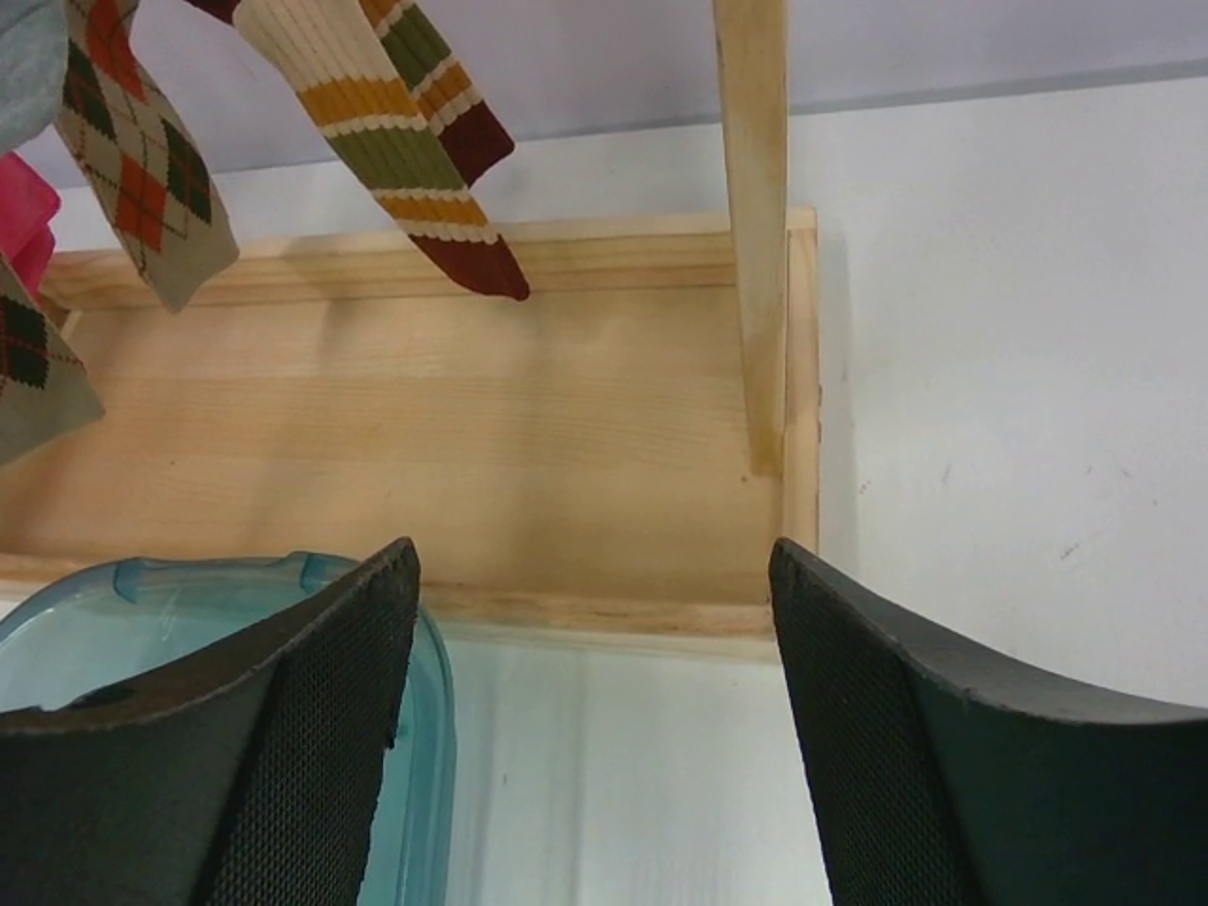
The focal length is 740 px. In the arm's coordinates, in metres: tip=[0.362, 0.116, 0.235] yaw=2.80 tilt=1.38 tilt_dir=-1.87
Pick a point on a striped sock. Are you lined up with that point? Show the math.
Striped sock: pixel (476, 140)
Where the gripper would land if it went straight down: (696, 731)
Error right in the image ≈ -0.083 m
Error up in the image ≈ 0.272 m
Image right, in the arm's axes = (cos(yaw), sin(yaw)) = (cos(2.80), sin(2.80)) = (-0.942, 0.335)
Image up, in the arm's axes = (-sin(yaw), cos(yaw)) = (-0.335, -0.942)
Move = error right × image right + error up × image up = -0.083 × (-0.942, 0.335) + 0.272 × (-0.335, -0.942) = (-0.013, -0.284) m
Target = tip + move = (0.362, 0.116) + (-0.013, -0.284) = (0.349, -0.168) m
Distance to move = √((-0.013)² + (-0.284)²) = 0.284 m
Lined up (within 0.02 m)? 0.284 ≥ 0.02, so no
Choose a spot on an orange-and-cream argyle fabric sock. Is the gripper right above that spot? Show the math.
Orange-and-cream argyle fabric sock: pixel (48, 401)
Where the gripper would land if it went straight down: (696, 731)
Error right in the image ≈ -0.274 m
Error up in the image ≈ 0.131 m
Image right, in the arm's axes = (cos(yaw), sin(yaw)) = (cos(2.80), sin(2.80)) = (-0.942, 0.335)
Image up, in the arm's axes = (-sin(yaw), cos(yaw)) = (-0.335, -0.942)
Move = error right × image right + error up × image up = -0.274 × (-0.942, 0.335) + 0.131 × (-0.335, -0.942) = (0.214, -0.215) m
Target = tip + move = (0.362, 0.116) + (0.214, -0.215) = (0.576, -0.099) m
Distance to move = √(0.214² + (-0.215)²) = 0.303 m
Lined up (within 0.02 m)? 0.303 ≥ 0.02, so no
